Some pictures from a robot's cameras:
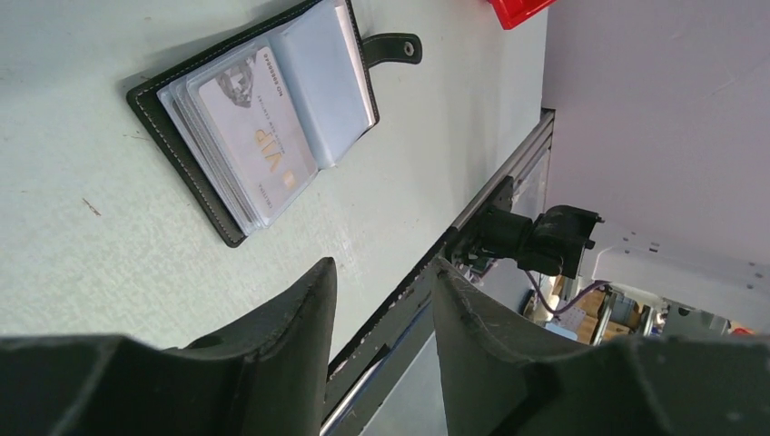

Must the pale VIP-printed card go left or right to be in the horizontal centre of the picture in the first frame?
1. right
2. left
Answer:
1. right
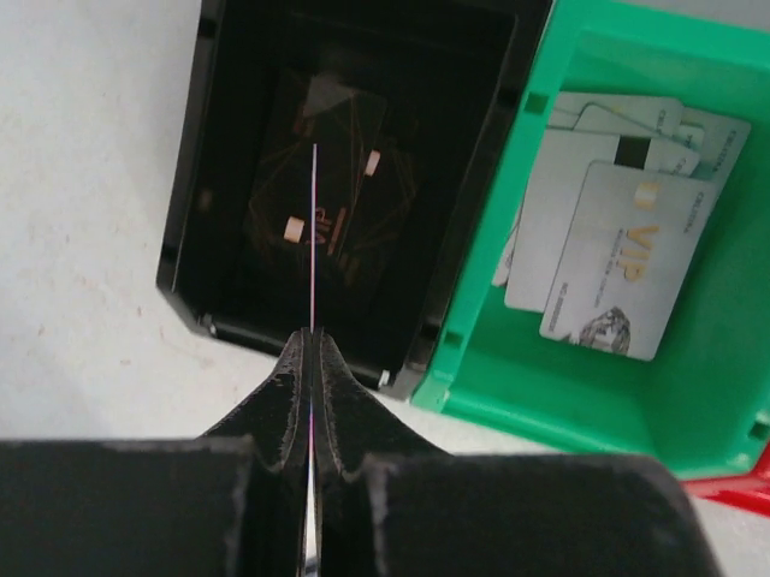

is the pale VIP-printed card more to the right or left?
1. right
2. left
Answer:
1. right
